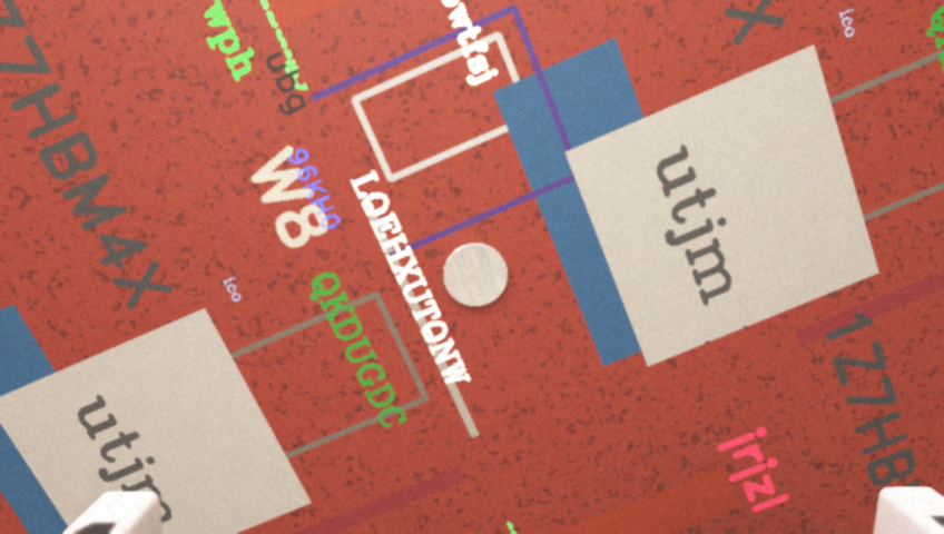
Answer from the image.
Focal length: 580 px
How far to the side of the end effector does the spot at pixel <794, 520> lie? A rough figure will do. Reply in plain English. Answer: Looks like 11 cm to the right.
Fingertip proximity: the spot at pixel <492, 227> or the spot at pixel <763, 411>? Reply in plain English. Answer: The spot at pixel <492, 227> is nearest.
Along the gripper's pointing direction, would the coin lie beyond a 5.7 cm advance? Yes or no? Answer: Yes
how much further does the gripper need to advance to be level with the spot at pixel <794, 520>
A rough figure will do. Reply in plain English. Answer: Looks like 10 cm.
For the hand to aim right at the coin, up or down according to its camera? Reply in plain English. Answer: Up, in the image.
